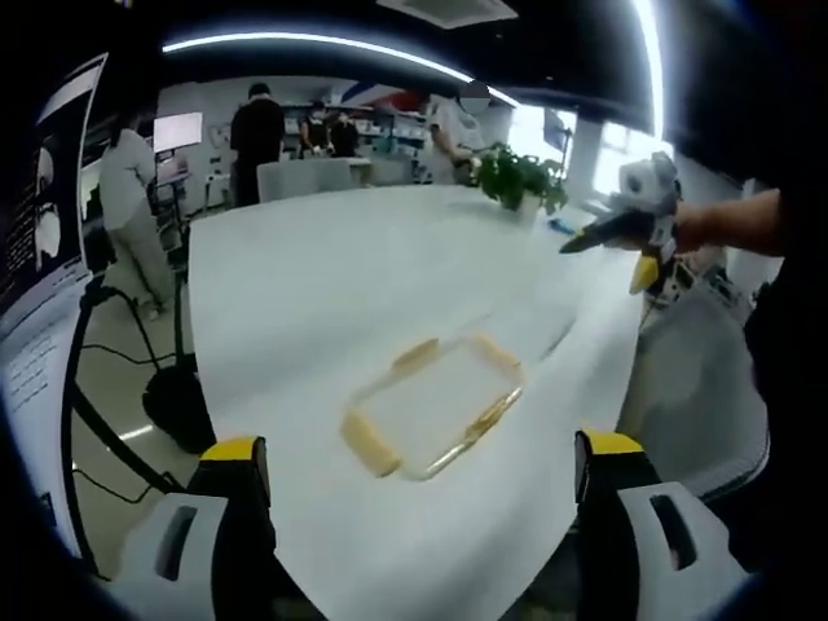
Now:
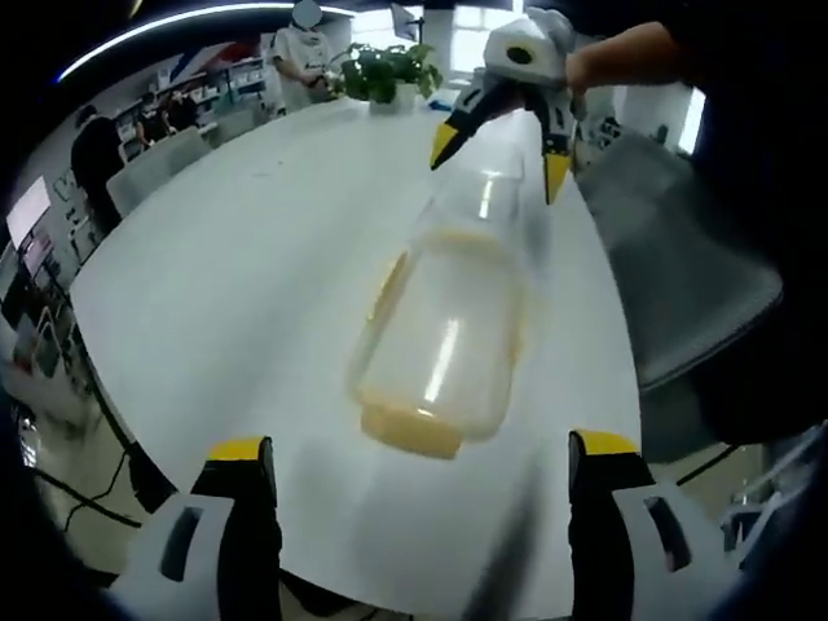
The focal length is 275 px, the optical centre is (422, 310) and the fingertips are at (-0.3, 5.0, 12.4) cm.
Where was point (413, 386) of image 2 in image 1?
[388, 424]
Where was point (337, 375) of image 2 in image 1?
[345, 394]
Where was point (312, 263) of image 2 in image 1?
[378, 316]
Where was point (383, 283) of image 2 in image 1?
[406, 351]
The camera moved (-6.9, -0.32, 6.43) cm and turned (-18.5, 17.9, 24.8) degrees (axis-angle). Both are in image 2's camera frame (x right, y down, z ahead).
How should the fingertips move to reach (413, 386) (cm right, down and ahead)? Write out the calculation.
Match in image 1: (388, 424)
Lens distortion: small
Corrected for the turn = (388, 424) rotated by (18.5, -17.9, -24.8) degrees = (337, 357)
Shift in x = 337 − 413 = -76 px
Pixels from centre = 337 − 422 = -85 px
Depth = (focal length × move right − pixels from centre × move ahead) ÷ shift = (275 × (-6.9) − (-85) × 6.43) ÷ (-76) = (-1897.5 − (-546.55)) ÷ (-76) = -1350.95 ÷ (-76) = 17.8 cm
Right of the camera ≈ -0.6 cm
Down from the camera ≈ 5.1 cm
From the fingertips = (right, down, depth) − fingertips = (-0.6, 5.1, 17.8) − (-0.3, 5.0, 12.4) = (-0.3, 0.1, 5.4) cm
Between the fingers? no
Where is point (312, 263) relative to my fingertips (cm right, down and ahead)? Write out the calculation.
Match in image 1: (378, 316)
Lens distortion: too large to triangulate
Depth ≈ 26.1 cm
Right of the camera ≈ -11.2 cm
Down from the camera ≈ -4.8 cm
From the fingertips = (right, down, depth) − fingertips = (-11.2, -4.8, 26.1) − (-0.3, 5.0, 12.4) = (-10.9, -9.8, 13.7) cm
Between the fingers? no
